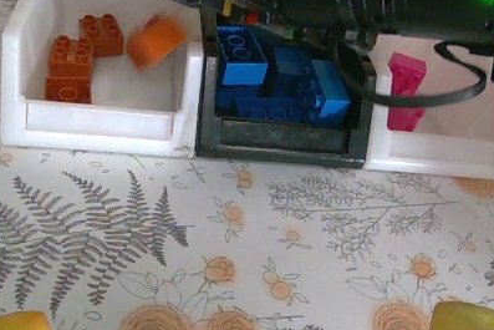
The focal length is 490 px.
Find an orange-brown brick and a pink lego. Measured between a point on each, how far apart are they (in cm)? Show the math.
Orange-brown brick: at (100, 29), depth ≈ 40.7 cm
Pink lego: at (410, 71), depth ≈ 43.6 cm
Difference in the image plane ≈ 27.3 cm
Depth difference = 43.6 − 40.7 = 2.9 cm
Total distance = √(difference in the image plane² + depth difference²) = √(27.3² + 2.9²) = 27.5 cm
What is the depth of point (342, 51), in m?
0.366
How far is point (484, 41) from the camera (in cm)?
18.8
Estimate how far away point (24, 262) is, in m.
0.275
